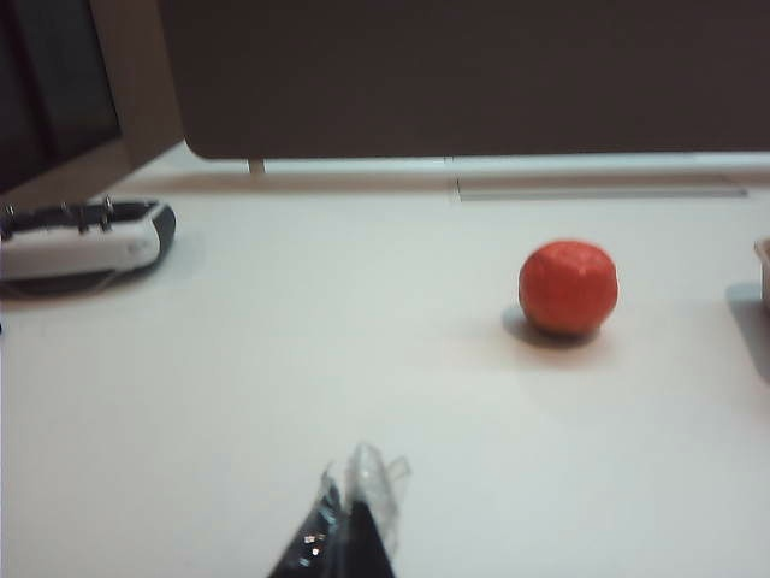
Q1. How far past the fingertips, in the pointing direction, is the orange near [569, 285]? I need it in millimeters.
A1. About 285 mm, forward only.

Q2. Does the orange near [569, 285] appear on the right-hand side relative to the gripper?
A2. yep

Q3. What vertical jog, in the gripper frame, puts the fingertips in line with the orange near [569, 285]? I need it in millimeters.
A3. Move 110 mm down.

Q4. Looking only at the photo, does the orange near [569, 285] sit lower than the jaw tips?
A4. Nope.

